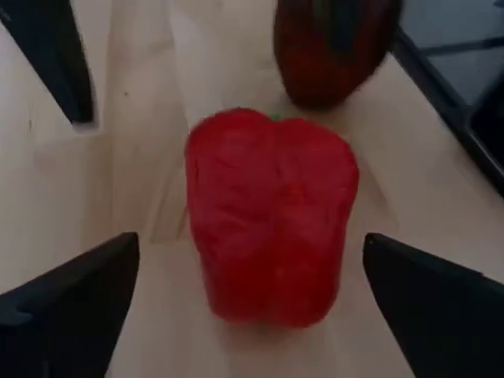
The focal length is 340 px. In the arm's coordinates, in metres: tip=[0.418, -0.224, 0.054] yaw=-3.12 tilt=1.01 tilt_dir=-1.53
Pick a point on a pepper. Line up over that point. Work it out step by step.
Pepper: pixel (271, 210)
Where the gripper would land: (257, 251)
Gap right in the image ≈ 0.005 m
Gap up in the image ≈ 0.009 m
Image right, in the arm's axes = (cos(yaw), sin(yaw)) = (cos(-3.12), sin(-3.12)) = (-1.000, -0.022)
Image up, in the arm's axes = (-sin(yaw), cos(yaw)) = (0.022, -1.000)
Move = gap right * image right + gap up * image up = 0.005 * (-1.000, -0.022) + 0.009 * (0.022, -1.000) = (-0.005, -0.009) m
Target = tip + move = (0.418, -0.224) + (-0.005, -0.009) = (0.413, -0.233) m
Distance to move = sqrt((-0.005)^2 + (-0.009)^2) = 0.010 m
Lined up before moving (within 0.02 m)? 0.010 < 0.02, so yes
